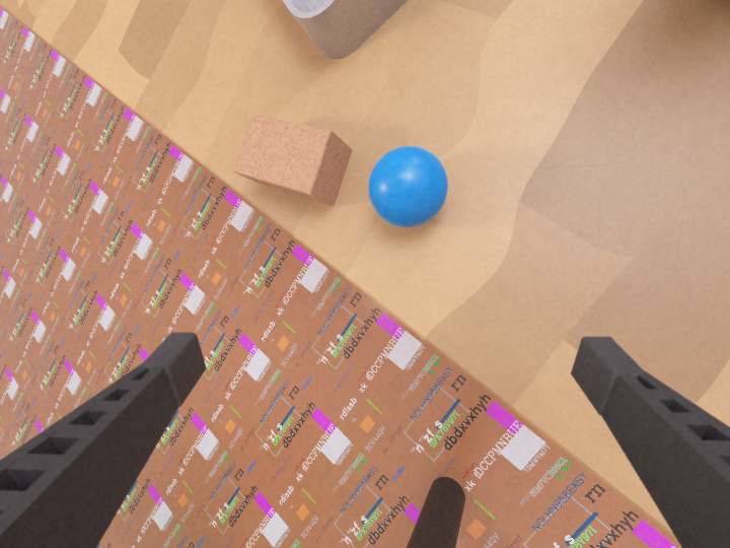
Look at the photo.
1. How do pixel column 25, row 302 and pixel column 196, row 460 compare, which is closer to the camera?
pixel column 196, row 460
2. Of the two, the box at column 294, row 158 and pixel column 355, row 370, which one is farther back?
pixel column 355, row 370
3. Using depth, how far is the ball at column 408, row 187 from the box at column 294, row 158? (in mm) Leave out the unit.
79
4. Of the ball at column 408, row 187 and pixel column 160, row 284, which one is farther from the camera?
pixel column 160, row 284
5. Which of these is closer to the viewer: pixel column 367, row 241 or pixel column 203, row 297?
pixel column 367, row 241
6. Depth of pixel column 691, row 35 from the viewer? (in mm) Leave out the unit.
160
